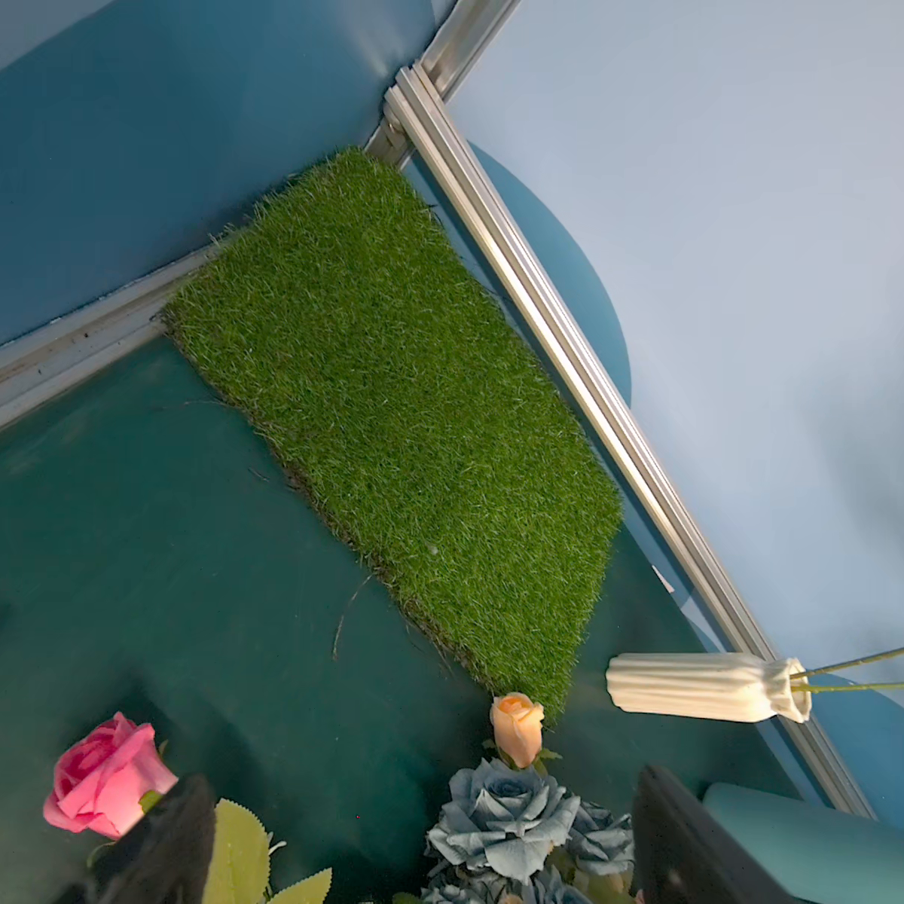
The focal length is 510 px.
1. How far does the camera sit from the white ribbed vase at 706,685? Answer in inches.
I'd say 18.5 inches.
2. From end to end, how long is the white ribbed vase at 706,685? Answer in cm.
16.5 centimetres or so.
